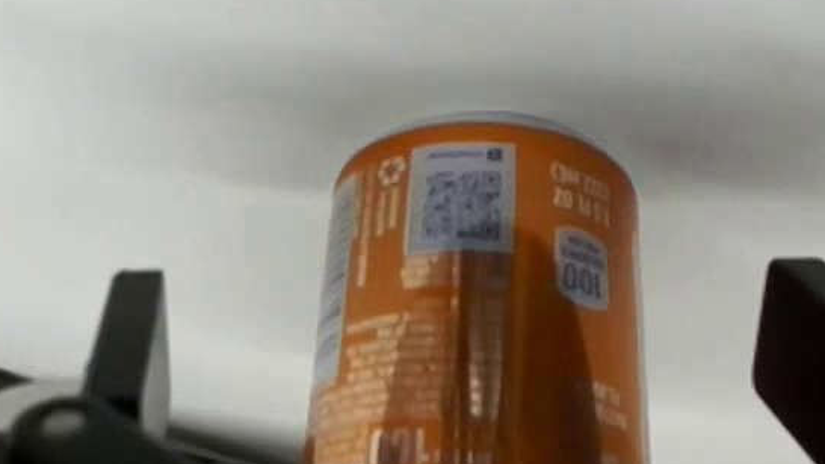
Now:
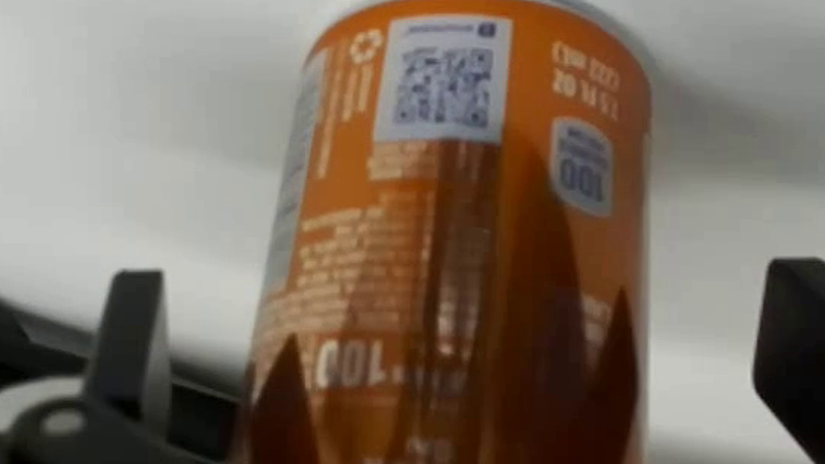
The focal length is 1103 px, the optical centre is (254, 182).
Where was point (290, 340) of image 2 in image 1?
[345, 429]
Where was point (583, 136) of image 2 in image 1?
[581, 242]
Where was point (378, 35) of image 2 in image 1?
[402, 161]
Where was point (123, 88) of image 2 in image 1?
[172, 203]
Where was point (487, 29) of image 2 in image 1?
[494, 154]
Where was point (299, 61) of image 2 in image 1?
[330, 177]
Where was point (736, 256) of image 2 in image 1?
[725, 325]
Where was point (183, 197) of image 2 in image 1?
[224, 292]
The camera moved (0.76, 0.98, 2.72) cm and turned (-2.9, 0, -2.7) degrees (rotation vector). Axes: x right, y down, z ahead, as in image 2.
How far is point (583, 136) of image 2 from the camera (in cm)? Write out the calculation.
Match in image 1: (581, 242)
Lens distortion: small
Without the rotation = (581, 242) rotated by (2.9, 0, 2.7) degrees = (579, 201)
Shift in y = 201 - 136 = 65 px
Pixels from centre = 201 - 182 = 19 px
Depth = (focal length * move down - pixels from centre * move ahead) / shift = (1103 * 0.98 - 19 * 2.72) / 65 = (1080.94 - 51.68) / 65 = 1029.26 / 65 = 15.8 cm
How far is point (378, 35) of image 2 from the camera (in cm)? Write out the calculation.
Match in image 1: (402, 161)
Lens distortion: small
Without the rotation = (402, 161) rotated by (2.9, 0, 2.7) degrees = (404, 112)
Shift in y = 112 - 35 = 77 px
Pixels from centre = 112 - 182 = -70 px
Depth = (focal length * move down - pixels from centre * move ahead) / shift = (1103 * 0.98 - (-70) * 2.72) / 77 = (1080.94 - (-190.4)) / 77 = 1271.34 / 77 = 16.5 cm
